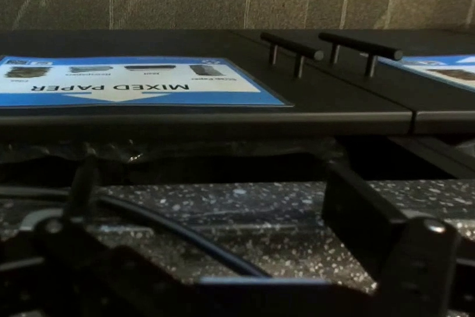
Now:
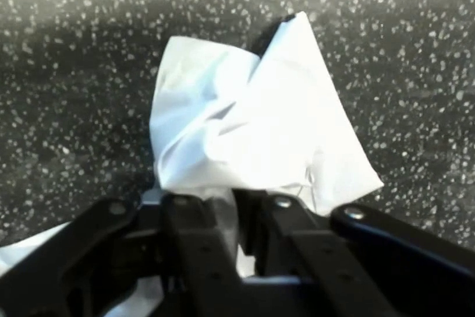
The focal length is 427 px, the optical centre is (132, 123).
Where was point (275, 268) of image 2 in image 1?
on the gripper
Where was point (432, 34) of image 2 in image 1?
out of view
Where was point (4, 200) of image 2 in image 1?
out of view
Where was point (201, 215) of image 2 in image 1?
on the gripper
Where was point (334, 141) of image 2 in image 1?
out of view
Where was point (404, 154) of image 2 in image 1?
out of view
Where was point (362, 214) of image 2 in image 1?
on the gripper
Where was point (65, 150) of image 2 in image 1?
out of view
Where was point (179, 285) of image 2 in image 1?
on the gripper
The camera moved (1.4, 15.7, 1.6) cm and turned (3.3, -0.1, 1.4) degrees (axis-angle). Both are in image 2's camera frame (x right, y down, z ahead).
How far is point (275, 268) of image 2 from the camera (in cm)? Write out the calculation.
Same point in image 1: it moves with the camera, so can't triangulate
Estimated depth: about 12.4 cm
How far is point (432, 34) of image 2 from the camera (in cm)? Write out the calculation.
Same point in image 1: out of view, so can't triangulate
Estimated depth: about 16.3 cm
